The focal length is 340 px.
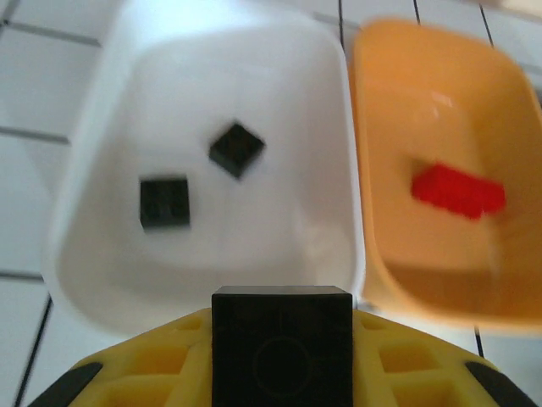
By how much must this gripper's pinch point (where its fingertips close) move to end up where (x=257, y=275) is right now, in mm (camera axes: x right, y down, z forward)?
(-9, 14, 139)

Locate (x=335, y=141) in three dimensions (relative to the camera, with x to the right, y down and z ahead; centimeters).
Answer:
(4.6, -4.5, 23.4)

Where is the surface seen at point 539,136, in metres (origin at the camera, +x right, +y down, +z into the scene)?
(0.215, -0.055, 0.264)

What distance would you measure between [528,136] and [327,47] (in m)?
0.18

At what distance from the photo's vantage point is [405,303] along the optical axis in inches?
7.09

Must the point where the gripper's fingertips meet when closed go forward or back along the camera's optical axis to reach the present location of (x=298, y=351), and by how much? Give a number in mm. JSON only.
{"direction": "back", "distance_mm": 35}

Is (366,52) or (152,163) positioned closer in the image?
(152,163)

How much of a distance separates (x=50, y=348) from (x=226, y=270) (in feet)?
0.37

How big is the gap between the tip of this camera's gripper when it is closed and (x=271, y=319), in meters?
0.04

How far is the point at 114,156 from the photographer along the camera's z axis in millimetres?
235

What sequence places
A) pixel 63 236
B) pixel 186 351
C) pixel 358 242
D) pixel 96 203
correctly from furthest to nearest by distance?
pixel 96 203
pixel 358 242
pixel 63 236
pixel 186 351

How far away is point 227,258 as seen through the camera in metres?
0.23

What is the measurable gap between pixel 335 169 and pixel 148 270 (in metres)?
0.14

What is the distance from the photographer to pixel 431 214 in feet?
0.93

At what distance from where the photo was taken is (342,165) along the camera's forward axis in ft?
0.71

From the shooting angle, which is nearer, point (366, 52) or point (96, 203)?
point (96, 203)

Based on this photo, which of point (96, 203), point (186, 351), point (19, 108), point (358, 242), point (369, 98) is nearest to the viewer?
point (186, 351)

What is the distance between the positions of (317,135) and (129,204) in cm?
15.2

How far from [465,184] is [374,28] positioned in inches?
5.69

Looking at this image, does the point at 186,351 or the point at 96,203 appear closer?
the point at 186,351

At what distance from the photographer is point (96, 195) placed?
0.684ft

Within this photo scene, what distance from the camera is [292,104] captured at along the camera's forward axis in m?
0.29

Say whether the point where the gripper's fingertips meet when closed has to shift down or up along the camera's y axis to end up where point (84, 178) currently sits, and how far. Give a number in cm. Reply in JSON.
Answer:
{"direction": "up", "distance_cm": 4.9}

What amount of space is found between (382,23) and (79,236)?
0.894 ft

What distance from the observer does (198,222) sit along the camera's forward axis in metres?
0.24

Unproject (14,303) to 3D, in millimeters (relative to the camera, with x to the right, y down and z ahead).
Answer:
(-152, 58, 198)

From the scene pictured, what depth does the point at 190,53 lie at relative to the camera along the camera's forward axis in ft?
0.93
